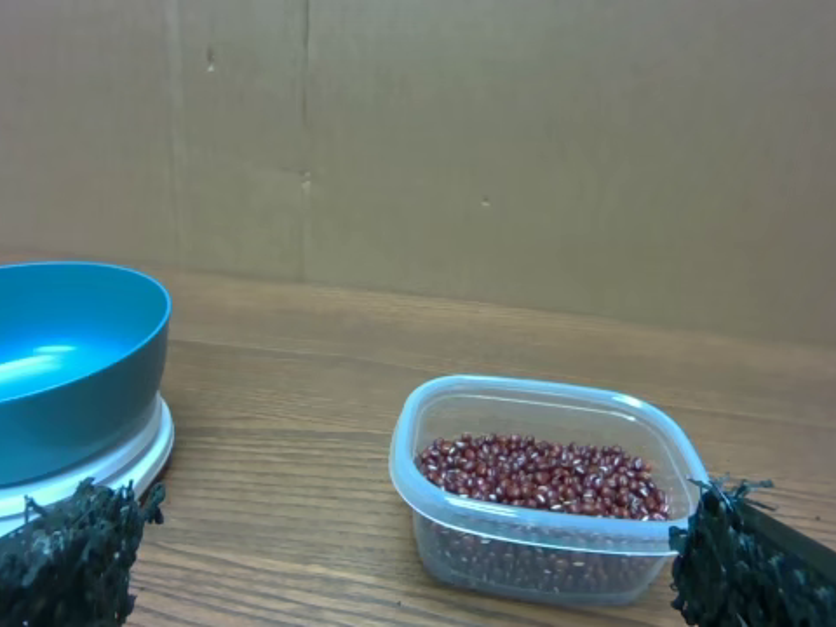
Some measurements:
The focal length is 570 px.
The arm's lateral step to align the jaws with the blue bowl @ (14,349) is 27 cm left.
In the pointing direction, the distance still to close between the jaws and the blue bowl is 26 cm.
